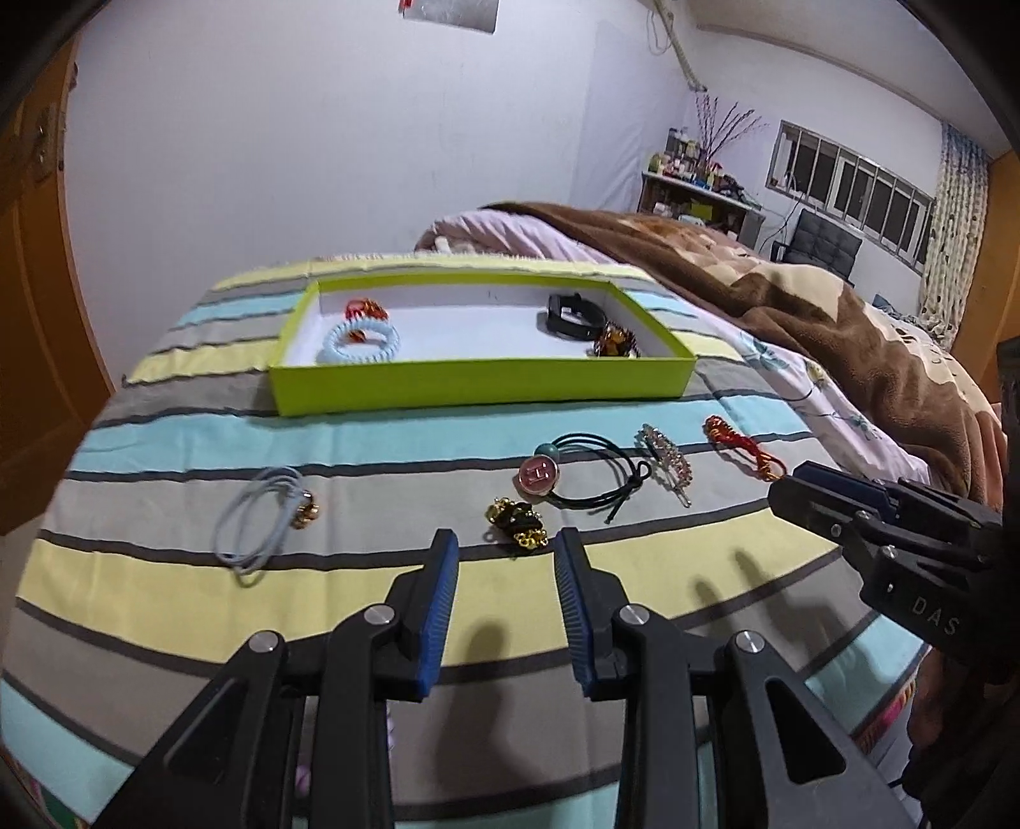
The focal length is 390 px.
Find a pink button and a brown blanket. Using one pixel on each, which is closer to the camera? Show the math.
Pink button: at (540, 473), depth ≈ 19.0 cm
Brown blanket: at (802, 309), depth ≈ 57.1 cm
Depths: 19.0 < 57.1
Answer: pink button
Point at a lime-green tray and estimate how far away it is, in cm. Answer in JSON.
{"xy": [401, 384], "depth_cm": 21.1}
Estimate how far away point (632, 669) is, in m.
0.065
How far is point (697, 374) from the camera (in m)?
0.298
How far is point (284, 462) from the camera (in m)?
0.183
